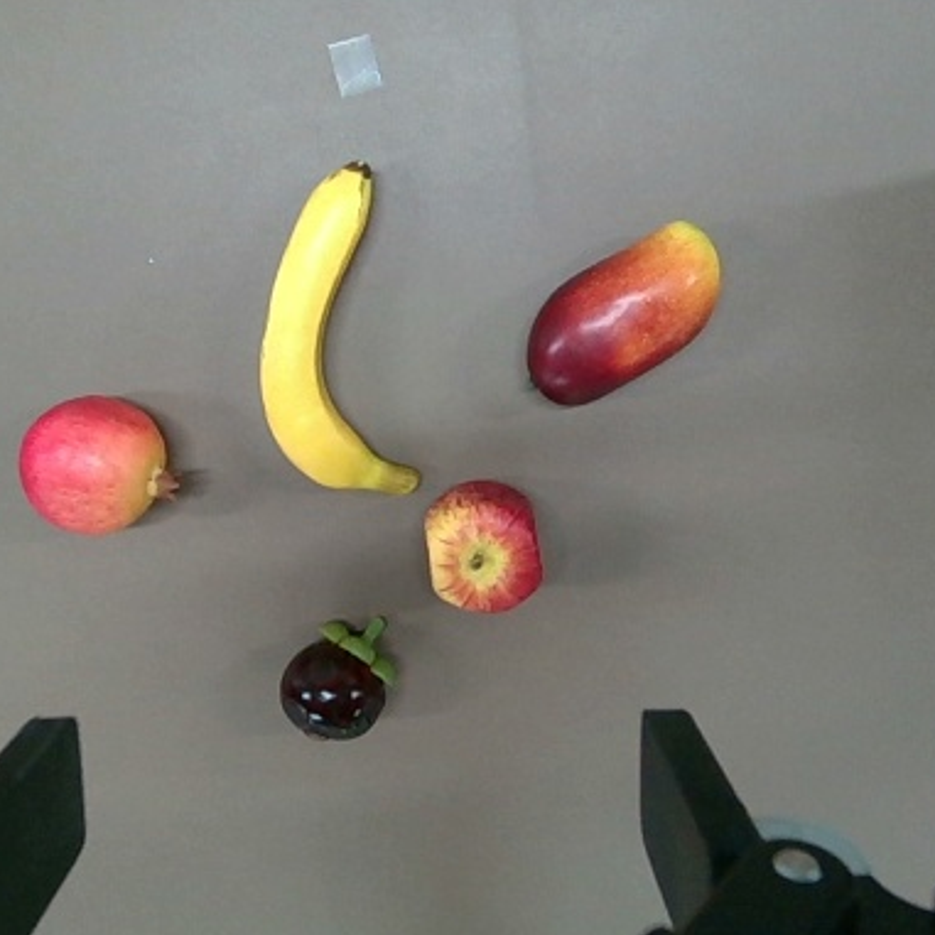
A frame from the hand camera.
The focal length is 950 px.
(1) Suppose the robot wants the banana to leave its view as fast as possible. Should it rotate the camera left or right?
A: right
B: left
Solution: A
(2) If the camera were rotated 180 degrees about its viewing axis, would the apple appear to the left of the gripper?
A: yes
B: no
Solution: A
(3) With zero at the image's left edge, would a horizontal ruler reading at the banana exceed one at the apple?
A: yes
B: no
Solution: B
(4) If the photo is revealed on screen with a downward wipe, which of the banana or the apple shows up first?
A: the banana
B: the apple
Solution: A
